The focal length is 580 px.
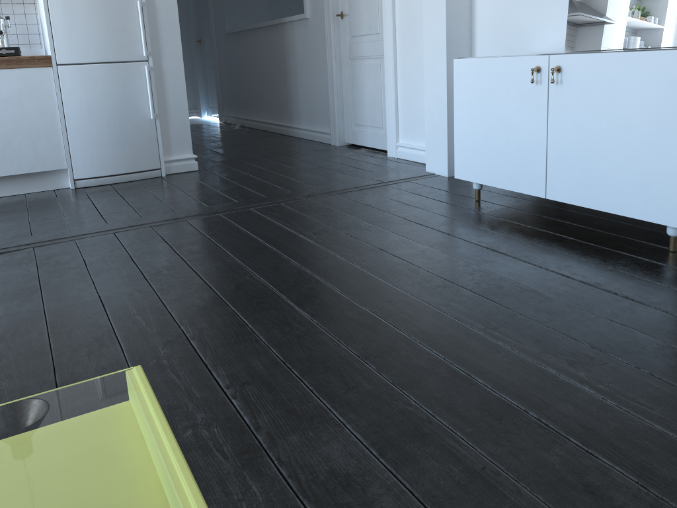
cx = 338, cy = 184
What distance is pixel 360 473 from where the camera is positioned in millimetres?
1086

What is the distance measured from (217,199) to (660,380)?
2533mm

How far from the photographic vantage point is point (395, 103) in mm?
4352

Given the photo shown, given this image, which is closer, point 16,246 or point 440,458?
point 440,458

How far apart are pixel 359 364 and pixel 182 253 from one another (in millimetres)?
1208

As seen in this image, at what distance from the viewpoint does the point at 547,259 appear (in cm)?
214

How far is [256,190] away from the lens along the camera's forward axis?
11.7 feet

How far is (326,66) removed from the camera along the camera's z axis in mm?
5247

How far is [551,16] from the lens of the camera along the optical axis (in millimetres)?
3047

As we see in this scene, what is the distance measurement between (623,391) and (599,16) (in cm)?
202

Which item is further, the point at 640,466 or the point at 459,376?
the point at 459,376

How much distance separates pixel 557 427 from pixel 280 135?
5.19 meters

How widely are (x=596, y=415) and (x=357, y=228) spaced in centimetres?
153

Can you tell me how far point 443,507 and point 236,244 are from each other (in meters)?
1.67

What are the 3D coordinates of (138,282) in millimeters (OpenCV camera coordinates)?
(-731, 357, 2129)

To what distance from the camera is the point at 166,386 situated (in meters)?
1.42

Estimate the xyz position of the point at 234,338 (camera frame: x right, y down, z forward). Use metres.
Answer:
(-0.29, 0.44, 1.64)

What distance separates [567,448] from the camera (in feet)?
3.70

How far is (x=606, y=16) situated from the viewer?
8.95 ft

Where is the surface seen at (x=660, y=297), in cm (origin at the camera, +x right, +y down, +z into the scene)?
(98, 34, 177)

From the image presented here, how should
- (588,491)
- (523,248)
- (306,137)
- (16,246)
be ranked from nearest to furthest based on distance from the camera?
(588,491), (523,248), (16,246), (306,137)

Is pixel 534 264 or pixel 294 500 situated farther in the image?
pixel 534 264

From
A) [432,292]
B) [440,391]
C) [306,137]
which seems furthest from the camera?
[306,137]
